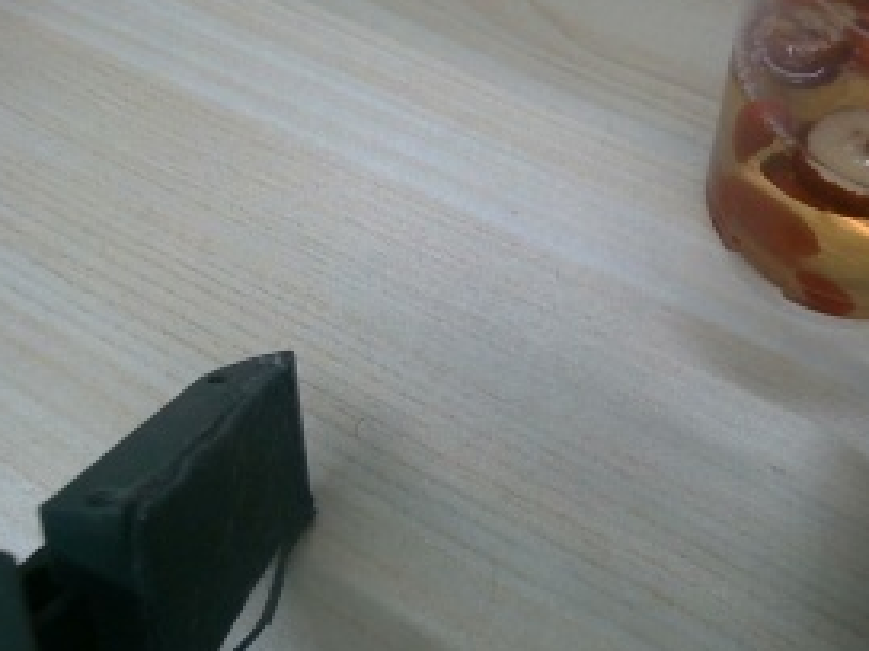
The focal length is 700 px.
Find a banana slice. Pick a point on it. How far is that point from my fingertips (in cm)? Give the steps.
Where the fingertips would meet: at (594, 378), depth ≈ 11.2 cm
Banana slice: at (857, 167), depth ≈ 8.7 cm
Forward = object depth - fingertip depth = 8.7 - 11.2 = -2.5 cm
Right of the fingertips ≈ 3.1 cm
Down from the fingertips ≈ -2.8 cm
Total distance = √(forward² + right² + down²) = √((-2.5)² + 3.1² + (-2.8)²) = 4.9 cm
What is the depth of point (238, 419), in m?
0.07
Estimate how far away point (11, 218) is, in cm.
12.3
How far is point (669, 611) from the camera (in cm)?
9.1
